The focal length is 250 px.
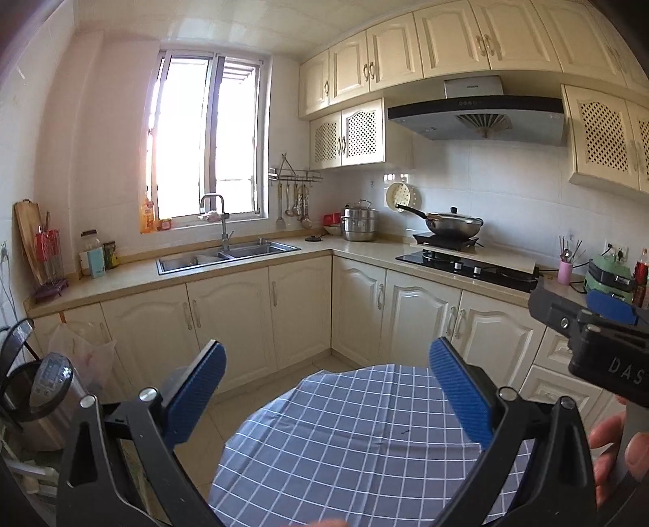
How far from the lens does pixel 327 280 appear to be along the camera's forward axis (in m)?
1.533

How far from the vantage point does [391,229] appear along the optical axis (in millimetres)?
1821

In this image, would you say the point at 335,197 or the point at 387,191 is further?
the point at 335,197

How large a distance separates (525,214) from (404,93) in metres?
0.989

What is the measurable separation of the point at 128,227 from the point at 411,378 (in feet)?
5.397

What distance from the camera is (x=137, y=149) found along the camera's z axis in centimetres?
108.6

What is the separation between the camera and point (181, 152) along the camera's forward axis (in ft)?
4.489

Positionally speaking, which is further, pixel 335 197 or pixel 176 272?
pixel 335 197

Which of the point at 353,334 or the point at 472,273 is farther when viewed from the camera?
the point at 353,334

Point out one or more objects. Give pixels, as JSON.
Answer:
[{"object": "plastic bag", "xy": [83, 349]}]

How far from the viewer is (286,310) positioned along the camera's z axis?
1.386 m

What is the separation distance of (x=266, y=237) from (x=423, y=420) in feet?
5.455

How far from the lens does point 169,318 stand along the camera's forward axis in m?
0.956

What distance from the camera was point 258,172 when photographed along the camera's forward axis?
5.867ft

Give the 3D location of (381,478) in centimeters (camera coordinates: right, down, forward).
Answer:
(8.3, 31.6, 27.3)

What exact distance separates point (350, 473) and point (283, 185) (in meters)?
1.861

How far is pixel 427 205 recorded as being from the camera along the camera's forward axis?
1.554 meters

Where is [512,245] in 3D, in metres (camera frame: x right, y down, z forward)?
(1.083, -0.145, 1.150)
